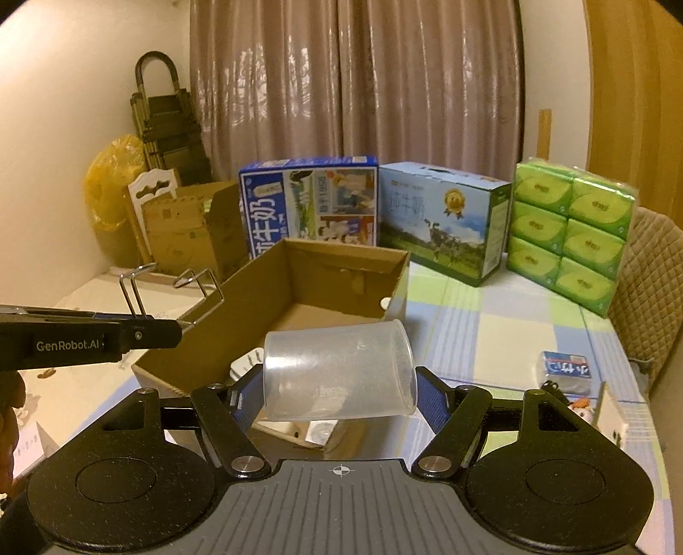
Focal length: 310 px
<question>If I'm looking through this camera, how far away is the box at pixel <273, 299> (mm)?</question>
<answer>about 524 mm</answer>
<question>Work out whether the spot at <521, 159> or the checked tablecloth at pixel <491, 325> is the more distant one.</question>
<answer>the spot at <521, 159></answer>
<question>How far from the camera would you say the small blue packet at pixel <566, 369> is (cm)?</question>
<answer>about 35.6 cm</answer>
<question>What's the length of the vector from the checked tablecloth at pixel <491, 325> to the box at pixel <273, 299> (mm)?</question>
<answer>about 373 mm</answer>
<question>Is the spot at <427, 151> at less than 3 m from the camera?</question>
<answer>yes</answer>
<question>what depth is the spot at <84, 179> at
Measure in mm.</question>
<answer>about 1134 mm</answer>
